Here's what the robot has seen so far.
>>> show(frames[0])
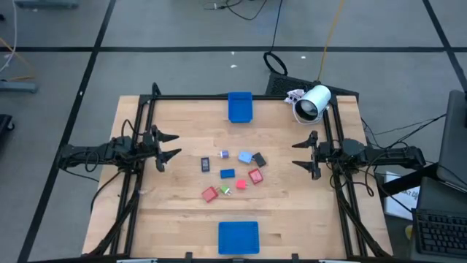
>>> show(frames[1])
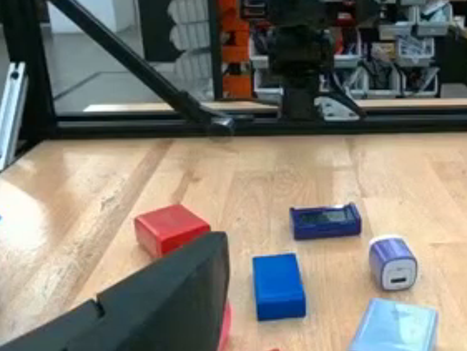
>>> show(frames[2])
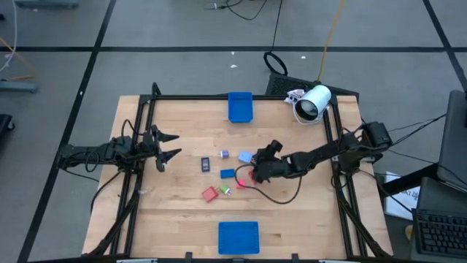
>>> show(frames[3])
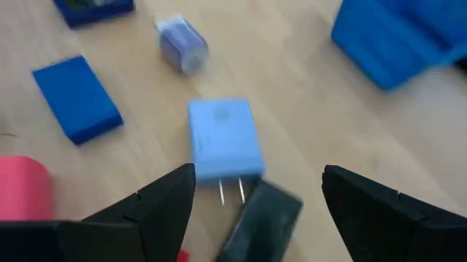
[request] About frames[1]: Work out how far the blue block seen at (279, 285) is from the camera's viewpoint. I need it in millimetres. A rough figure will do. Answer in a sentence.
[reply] The camera sees the blue block seen at (279, 285) at a depth of 387 mm.
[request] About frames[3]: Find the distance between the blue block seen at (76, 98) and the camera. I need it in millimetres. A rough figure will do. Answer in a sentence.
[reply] Along the camera's viewing axis, the blue block seen at (76, 98) is 154 mm out.
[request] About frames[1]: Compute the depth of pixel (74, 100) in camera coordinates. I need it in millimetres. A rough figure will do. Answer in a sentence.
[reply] The estimated depth of pixel (74, 100) from the camera is 3701 mm.
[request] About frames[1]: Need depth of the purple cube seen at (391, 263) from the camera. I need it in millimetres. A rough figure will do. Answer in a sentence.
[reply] The purple cube seen at (391, 263) sits 382 mm from the camera.
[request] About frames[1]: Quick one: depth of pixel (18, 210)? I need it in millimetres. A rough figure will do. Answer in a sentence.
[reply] Pixel (18, 210) is at a depth of 575 mm.
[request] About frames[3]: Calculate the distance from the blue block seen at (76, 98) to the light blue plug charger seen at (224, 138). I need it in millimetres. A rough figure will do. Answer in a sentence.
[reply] The light blue plug charger seen at (224, 138) lies at a distance from the blue block seen at (76, 98) of about 101 mm.
